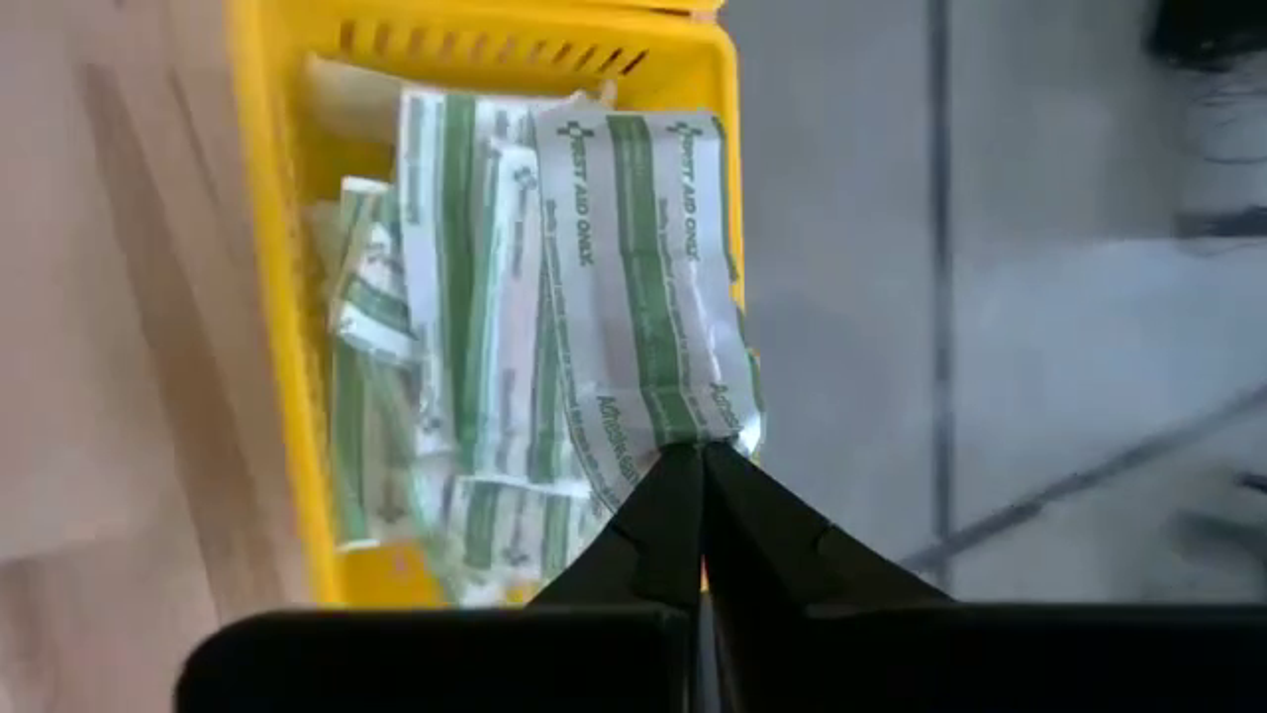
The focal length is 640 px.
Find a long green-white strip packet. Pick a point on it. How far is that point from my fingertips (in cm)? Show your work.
Where the fingertips would meet: at (708, 464), depth ≈ 10.9 cm
Long green-white strip packet: at (658, 365), depth ≈ 10.8 cm
Ahead = object depth − fingertip depth = 10.8 − 10.9 = -0.1 cm
Right of the fingertips ≈ -0.8 cm
Down from the fingertips ≈ -1.7 cm
Straight-line distance = √(ahead² + right² + down²) = √((-0.1)² + (-0.8)² + (-1.7)²) = 1.9 cm
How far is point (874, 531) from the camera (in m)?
1.506
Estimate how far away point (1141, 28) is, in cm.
179.8
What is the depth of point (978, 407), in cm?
165.3
